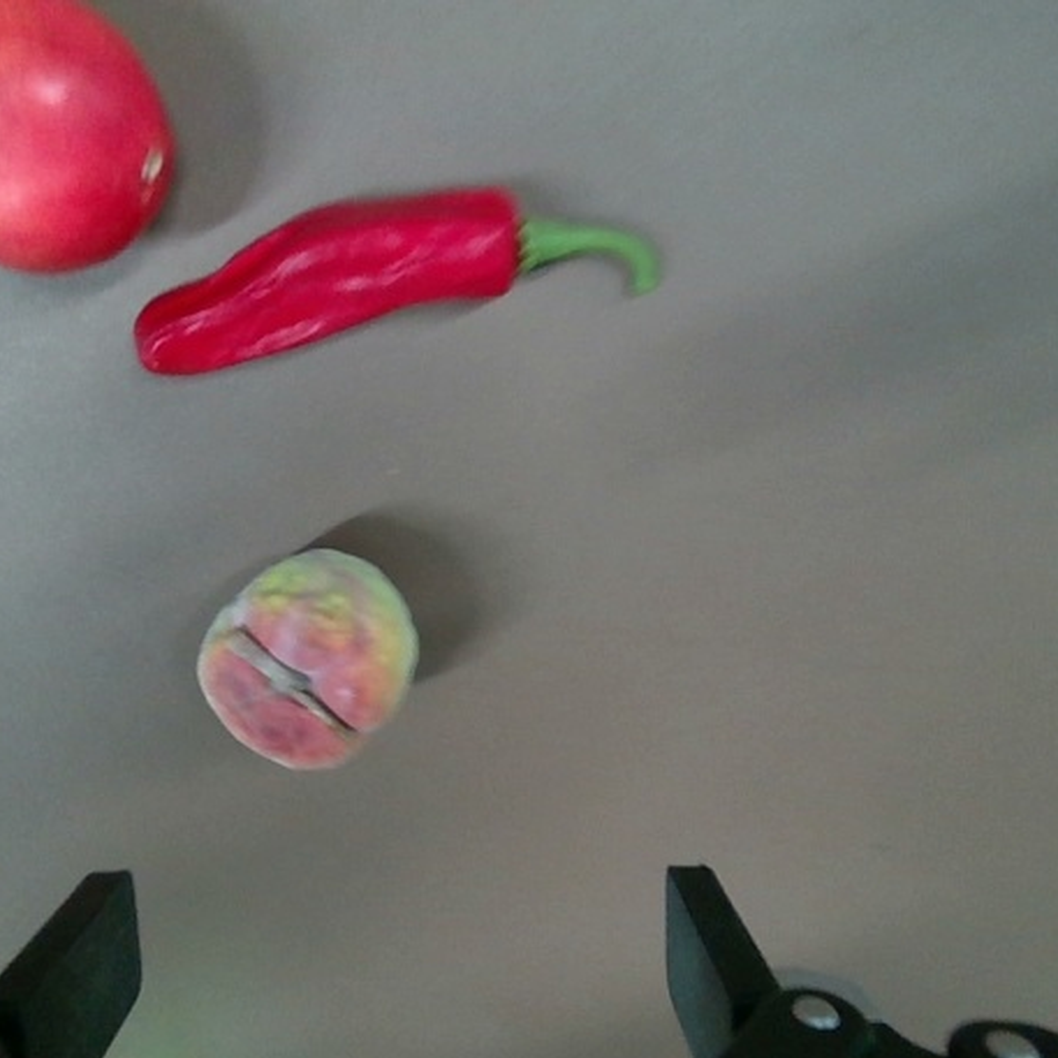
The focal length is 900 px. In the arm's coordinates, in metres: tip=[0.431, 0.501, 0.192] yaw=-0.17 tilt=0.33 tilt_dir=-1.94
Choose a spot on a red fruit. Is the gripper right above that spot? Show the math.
Red fruit: at (17, 116)
Going straight down, the gripper lands at: (459, 504)
Gap right in the image ≈ -0.107 m
Gap up in the image ≈ 0.131 m
Image right, in the arm's axes = (cos(yaw), sin(yaw)) = (cos(-0.17), sin(-0.17)) = (0.986, -0.169)
Image up, in the arm's axes = (-sin(yaw), cos(yaw)) = (0.169, 0.986)
Move = gap right × image right + gap up × image up = -0.107 × (0.986, -0.169) + 0.131 × (0.169, 0.986) = (-0.083, 0.147) m
New position = tip + move = (0.431, 0.501) + (-0.083, 0.147) = (0.348, 0.648) m
Distance to move = √((-0.083)² + 0.147²) = 0.169 m
Lined up (within 0.02 m)? 0.169 ≥ 0.02, so no
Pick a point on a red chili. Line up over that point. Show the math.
Red chili: at (355, 260)
Going straight down, the gripper lands at: (459, 504)
Gap right in the image ≈ -0.028 m
Gap up in the image ≈ 0.092 m
Image right, in the arm's axes = (cos(yaw), sin(yaw)) = (cos(-0.17), sin(-0.17)) = (0.986, -0.169)
Image up, in the arm's axes = (-sin(yaw), cos(yaw)) = (0.169, 0.986)
Move = gap right × image right + gap up × image up = -0.028 × (0.986, -0.169) + 0.092 × (0.169, 0.986) = (-0.012, 0.095) m
New position = tip + move = (0.431, 0.501) + (-0.012, 0.095) = (0.419, 0.596) m
Distance to move = √((-0.012)² + 0.095²) = 0.096 m
Lined up before the move (within 0.02 m)? 0.096 ≥ 0.02, so no
